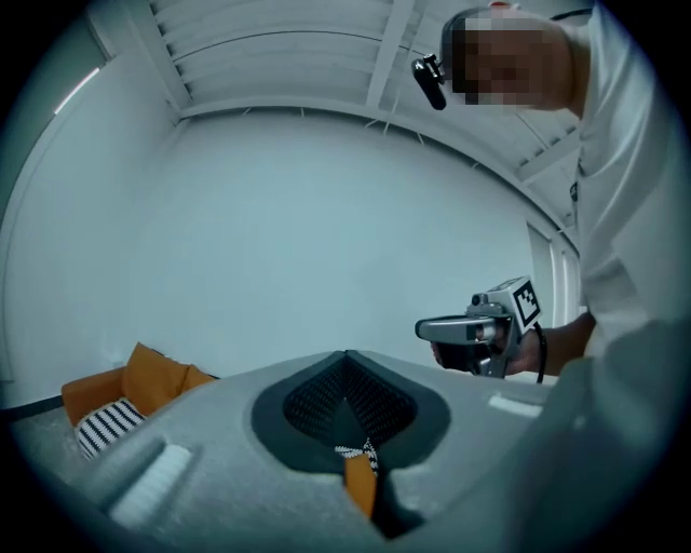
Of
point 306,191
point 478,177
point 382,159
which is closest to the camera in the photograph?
point 306,191

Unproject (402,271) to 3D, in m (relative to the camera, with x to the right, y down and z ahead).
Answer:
(0.356, -0.023, 0.999)

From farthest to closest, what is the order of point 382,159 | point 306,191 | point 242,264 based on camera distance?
point 382,159, point 306,191, point 242,264

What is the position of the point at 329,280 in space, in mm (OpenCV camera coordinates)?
(-93, 29, 928)

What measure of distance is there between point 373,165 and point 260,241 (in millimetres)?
992

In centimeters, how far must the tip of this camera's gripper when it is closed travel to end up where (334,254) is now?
86.9

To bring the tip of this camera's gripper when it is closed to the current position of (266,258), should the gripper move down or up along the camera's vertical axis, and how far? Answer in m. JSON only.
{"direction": "up", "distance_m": 0.150}

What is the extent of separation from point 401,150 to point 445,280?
1.16 metres

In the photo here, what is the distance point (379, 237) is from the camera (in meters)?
1.02

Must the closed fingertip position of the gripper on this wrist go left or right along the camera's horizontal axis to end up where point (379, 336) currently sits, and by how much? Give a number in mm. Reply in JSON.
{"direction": "right", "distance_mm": 188}

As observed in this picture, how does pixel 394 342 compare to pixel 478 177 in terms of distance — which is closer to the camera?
pixel 394 342

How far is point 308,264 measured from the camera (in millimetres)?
925

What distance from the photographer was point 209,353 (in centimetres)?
74.0

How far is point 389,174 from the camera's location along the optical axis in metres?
1.12

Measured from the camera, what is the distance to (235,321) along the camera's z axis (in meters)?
0.81

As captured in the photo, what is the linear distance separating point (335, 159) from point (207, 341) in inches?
59.31

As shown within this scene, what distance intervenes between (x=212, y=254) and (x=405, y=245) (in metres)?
1.24

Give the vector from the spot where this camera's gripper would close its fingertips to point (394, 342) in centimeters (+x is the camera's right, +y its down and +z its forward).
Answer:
(28.4, 35.4, 80.5)

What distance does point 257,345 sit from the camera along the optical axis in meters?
0.80

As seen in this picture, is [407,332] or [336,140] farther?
[336,140]

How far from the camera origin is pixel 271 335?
0.83 meters

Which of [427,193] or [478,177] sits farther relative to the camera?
[478,177]

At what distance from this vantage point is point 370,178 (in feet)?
3.58

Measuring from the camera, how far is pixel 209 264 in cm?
82.8

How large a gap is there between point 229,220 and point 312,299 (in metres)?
0.75

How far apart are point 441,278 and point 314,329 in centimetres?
89.3

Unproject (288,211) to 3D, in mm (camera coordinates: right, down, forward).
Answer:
(-363, -407, 962)
